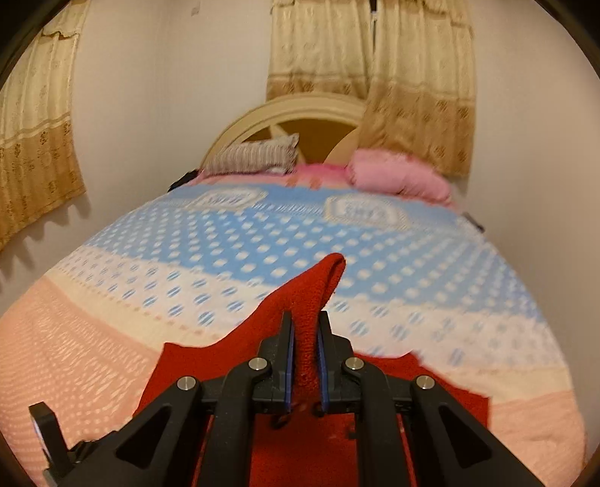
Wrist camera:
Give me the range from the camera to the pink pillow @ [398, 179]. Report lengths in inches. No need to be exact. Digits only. 41
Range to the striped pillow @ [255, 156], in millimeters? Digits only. 1377
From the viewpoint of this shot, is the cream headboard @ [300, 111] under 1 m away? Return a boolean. false
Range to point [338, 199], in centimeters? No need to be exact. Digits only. 95
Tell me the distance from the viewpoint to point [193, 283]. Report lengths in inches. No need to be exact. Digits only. 18
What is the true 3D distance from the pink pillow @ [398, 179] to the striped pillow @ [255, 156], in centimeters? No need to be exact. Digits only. 87
